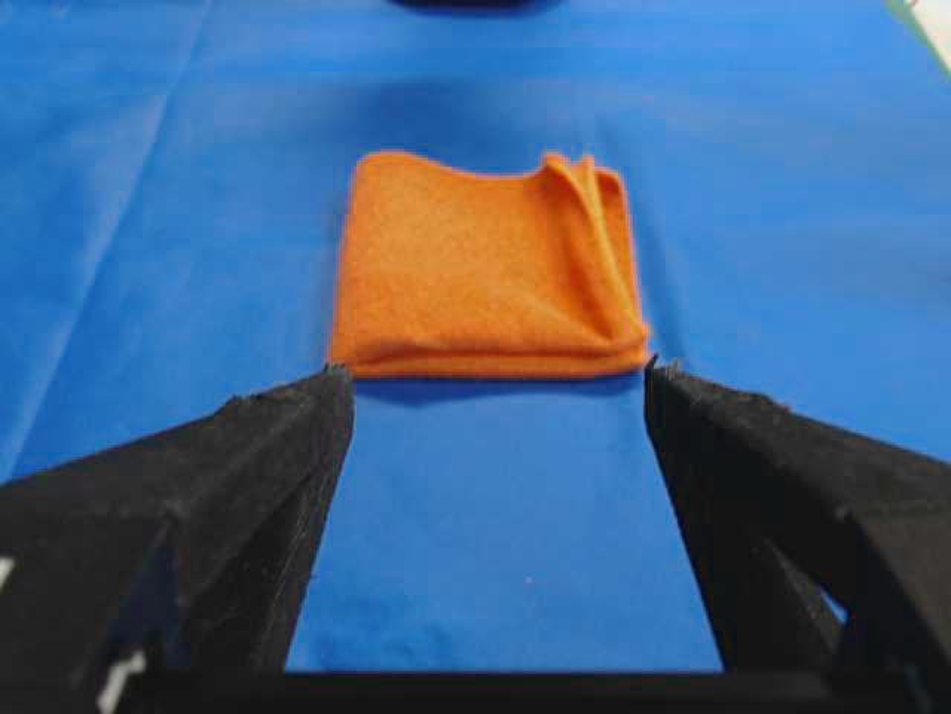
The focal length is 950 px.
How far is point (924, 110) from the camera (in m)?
0.585
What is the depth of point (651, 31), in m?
0.668
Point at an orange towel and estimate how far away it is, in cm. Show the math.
Position in the image: (489, 268)
Edge pixels: (339, 265), (635, 265)
Size in the image = 635 - 339 = 296 px
Physical size: about 14.3 cm
Depth = focal length * physical size / size in the image = 950 * 14.3 / 296 = 45.9 cm
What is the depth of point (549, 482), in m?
0.370
